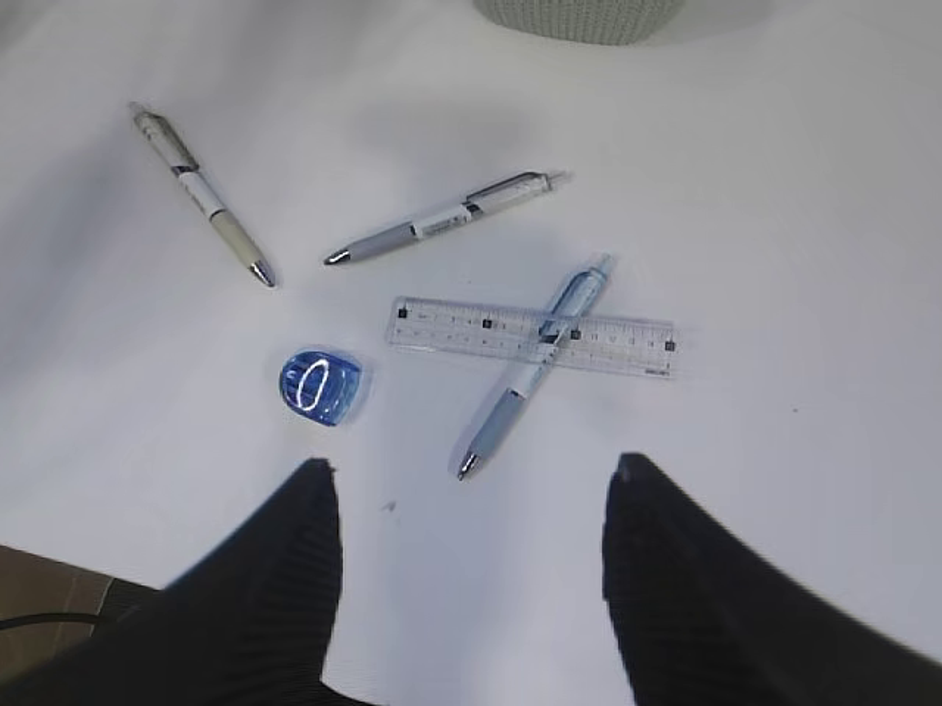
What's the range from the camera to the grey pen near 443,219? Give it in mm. 413
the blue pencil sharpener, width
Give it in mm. 42
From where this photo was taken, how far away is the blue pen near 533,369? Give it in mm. 393
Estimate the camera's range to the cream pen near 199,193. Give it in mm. 428
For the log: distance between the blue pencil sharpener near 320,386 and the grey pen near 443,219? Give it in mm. 116
